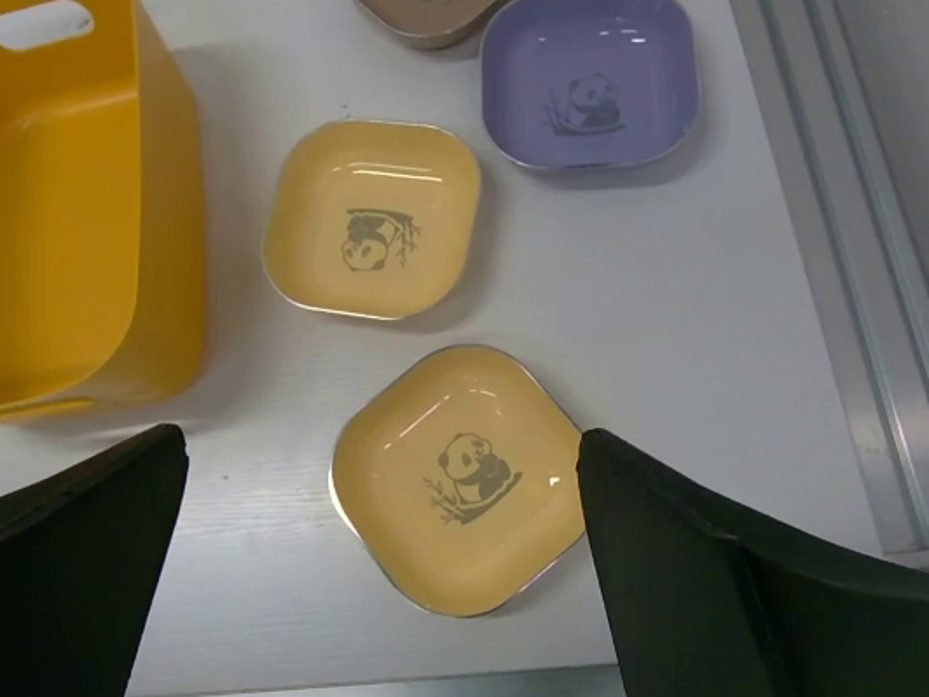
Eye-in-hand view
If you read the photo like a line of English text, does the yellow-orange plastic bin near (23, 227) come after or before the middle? Before.
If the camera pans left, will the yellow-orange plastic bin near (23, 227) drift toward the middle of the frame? Yes.
